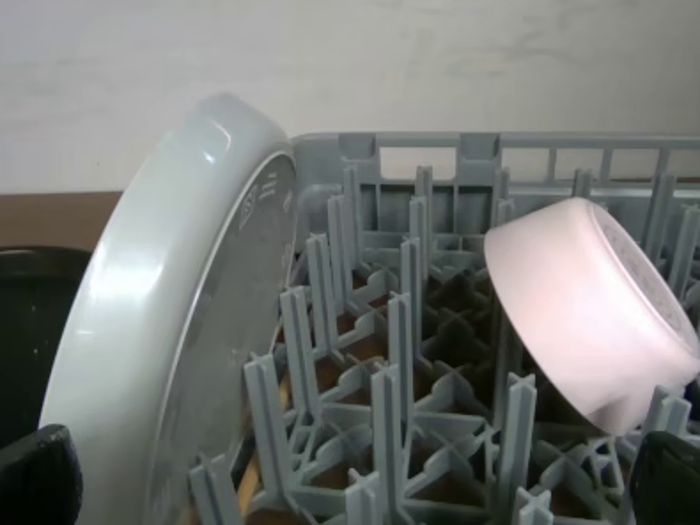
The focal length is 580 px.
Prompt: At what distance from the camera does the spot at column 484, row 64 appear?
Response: 22.4 inches

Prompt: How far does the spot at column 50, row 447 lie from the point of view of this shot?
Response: 3.5 inches

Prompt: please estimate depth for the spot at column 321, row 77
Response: 23.0 inches

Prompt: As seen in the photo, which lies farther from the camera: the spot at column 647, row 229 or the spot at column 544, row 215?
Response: the spot at column 647, row 229

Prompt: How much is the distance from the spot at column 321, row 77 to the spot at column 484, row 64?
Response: 6.5 inches

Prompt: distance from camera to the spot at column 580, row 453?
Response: 11.3 inches

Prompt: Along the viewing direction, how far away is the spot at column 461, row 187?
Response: 18.4 inches

